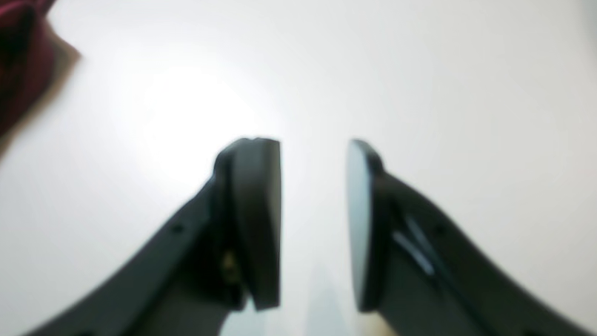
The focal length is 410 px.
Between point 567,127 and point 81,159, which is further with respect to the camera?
point 81,159

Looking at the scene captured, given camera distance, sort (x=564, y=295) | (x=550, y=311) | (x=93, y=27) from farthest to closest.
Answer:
(x=93, y=27) > (x=564, y=295) > (x=550, y=311)

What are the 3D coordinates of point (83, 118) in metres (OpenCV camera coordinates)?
(-0.110, -0.025, 0.215)

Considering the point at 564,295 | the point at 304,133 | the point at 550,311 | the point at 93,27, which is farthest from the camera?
the point at 93,27

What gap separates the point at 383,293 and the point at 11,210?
19.2 cm

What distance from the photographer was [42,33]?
232 millimetres

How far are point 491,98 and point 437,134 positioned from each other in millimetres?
25

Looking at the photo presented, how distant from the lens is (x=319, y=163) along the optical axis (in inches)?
6.37

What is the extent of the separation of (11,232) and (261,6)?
0.163 metres

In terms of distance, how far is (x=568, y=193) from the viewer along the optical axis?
0.129m

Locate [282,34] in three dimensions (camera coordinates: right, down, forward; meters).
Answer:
(-0.007, -0.063, 0.201)

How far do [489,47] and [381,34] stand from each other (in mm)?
46

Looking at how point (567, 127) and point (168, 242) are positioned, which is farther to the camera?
point (567, 127)

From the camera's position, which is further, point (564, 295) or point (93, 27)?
point (93, 27)

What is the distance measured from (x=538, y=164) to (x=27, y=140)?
0.787 ft

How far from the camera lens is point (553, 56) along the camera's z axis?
6.05 inches

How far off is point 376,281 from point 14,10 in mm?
231

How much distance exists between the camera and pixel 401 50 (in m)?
0.176

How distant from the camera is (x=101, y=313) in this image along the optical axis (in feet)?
0.200

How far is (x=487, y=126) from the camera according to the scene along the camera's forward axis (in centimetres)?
14.9

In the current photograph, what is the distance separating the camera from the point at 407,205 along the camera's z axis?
0.085 metres

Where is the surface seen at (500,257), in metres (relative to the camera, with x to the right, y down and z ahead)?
(0.065, 0.029, 0.127)

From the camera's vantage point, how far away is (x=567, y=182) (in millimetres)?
131
